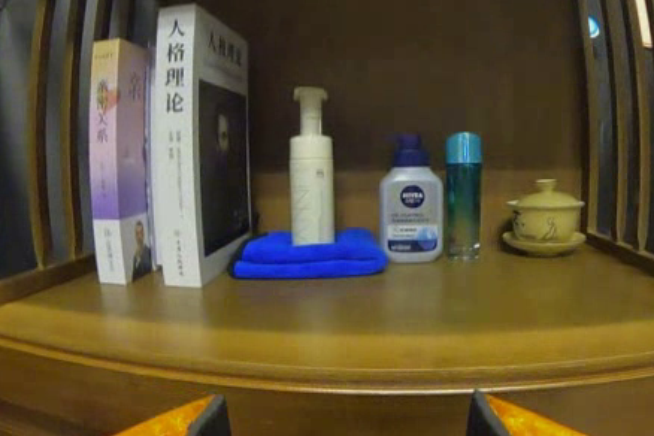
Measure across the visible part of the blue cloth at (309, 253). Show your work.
True size ≈ 12.7 cm
Endpoints: (236, 257), (382, 251)
Size in pixels = √((382 − 236)² + (257 − 251)²) = 146 px
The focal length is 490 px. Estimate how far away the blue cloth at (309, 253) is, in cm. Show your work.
Distance from the camera = focal length × true size ÷ size in pixels = 490 × 12.7 ÷ 146 = 42.6 cm
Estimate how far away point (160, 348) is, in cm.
25.6
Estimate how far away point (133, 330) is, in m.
0.279
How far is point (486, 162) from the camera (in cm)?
55.9
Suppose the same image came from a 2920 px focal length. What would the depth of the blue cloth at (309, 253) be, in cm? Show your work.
Distance from the camera = focal length × true size ÷ size in pixels = 2920 × 12.7 ÷ 146 = 254.0 cm
